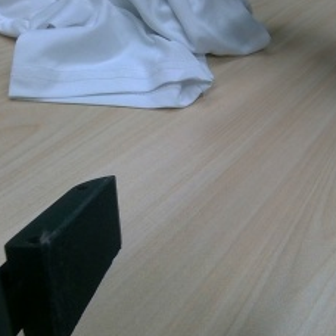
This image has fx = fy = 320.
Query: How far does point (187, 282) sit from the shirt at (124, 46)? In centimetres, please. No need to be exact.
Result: 18
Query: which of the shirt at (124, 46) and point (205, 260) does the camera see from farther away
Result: shirt at (124, 46)
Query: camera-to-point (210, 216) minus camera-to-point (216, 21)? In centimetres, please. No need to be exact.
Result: -10
